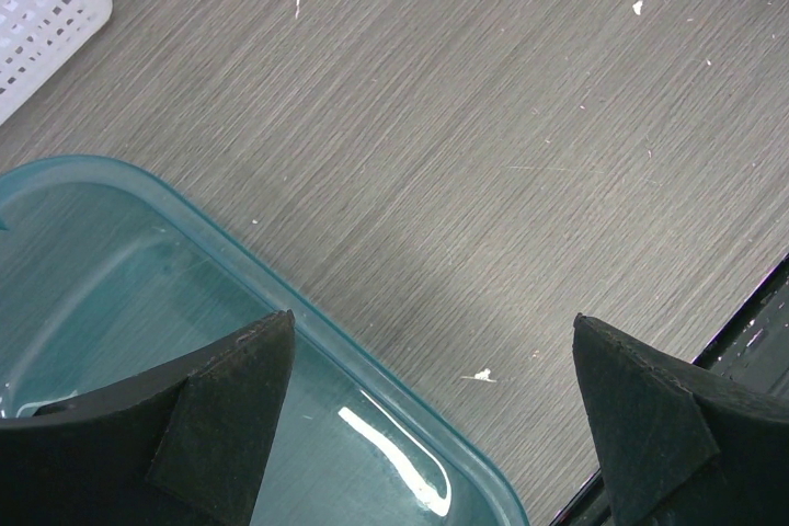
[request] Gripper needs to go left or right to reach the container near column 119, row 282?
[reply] left
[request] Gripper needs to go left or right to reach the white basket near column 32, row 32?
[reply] left
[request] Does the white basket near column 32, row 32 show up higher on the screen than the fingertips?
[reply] yes
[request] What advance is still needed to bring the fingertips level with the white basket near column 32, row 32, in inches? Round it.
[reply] 10in
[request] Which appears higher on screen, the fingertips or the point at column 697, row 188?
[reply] the point at column 697, row 188
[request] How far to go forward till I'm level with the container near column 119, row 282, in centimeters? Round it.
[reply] 12cm
